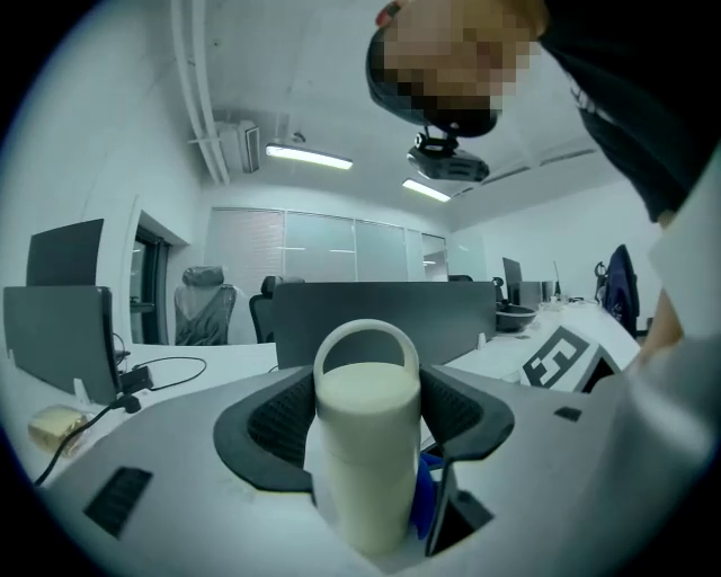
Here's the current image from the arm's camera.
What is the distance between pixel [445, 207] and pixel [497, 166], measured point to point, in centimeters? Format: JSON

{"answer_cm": 172.7}

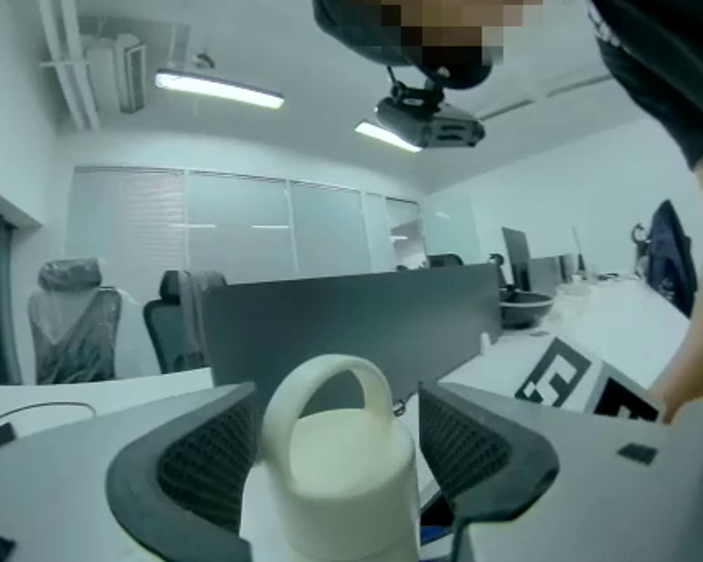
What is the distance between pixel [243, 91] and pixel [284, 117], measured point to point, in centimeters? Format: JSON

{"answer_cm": 118.3}

